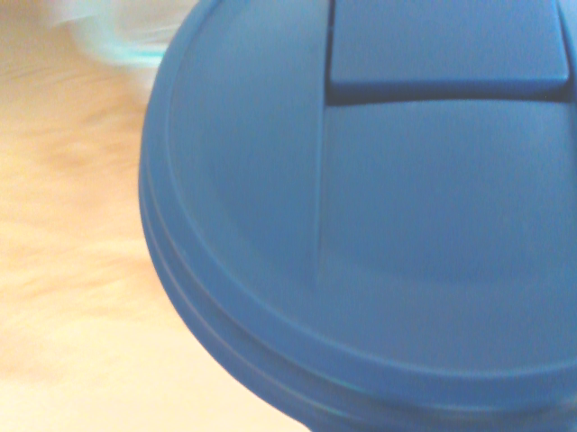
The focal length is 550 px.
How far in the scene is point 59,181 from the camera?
16.30 inches

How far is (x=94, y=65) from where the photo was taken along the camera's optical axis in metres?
0.444

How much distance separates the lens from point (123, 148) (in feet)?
1.389

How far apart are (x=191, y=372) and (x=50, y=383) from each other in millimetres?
93

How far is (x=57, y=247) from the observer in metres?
0.399

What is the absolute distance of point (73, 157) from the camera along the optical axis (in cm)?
42.0

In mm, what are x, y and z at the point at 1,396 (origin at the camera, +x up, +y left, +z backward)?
(-124, 192, -367)

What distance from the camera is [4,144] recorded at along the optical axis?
42.1cm

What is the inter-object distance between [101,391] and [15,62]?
0.879 feet

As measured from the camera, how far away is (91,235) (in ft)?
1.321

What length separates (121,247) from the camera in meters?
0.400

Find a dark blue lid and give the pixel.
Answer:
[380, 226]

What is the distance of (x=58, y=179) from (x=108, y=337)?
126 mm

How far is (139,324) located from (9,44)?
0.836 feet

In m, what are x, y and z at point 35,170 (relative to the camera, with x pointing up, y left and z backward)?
(0.031, 0.191, -0.416)
